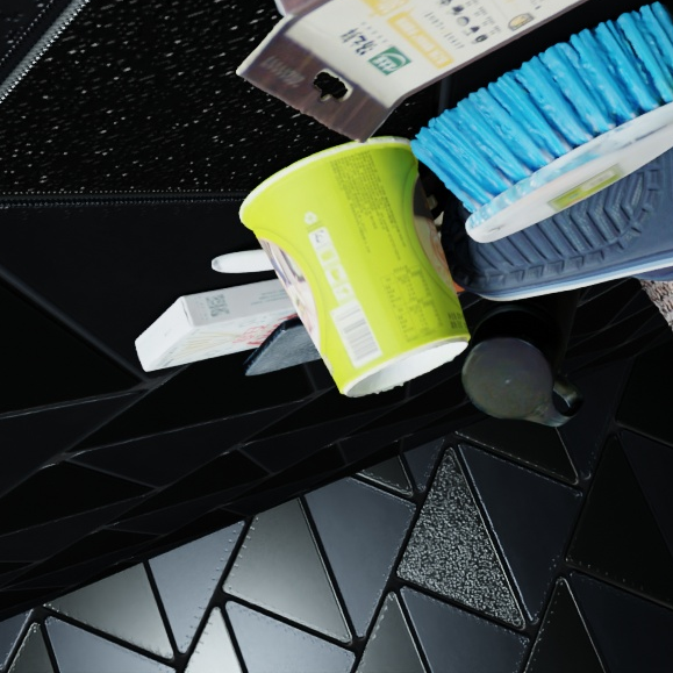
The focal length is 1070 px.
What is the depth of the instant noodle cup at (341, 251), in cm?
61.7
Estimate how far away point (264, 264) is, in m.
0.68
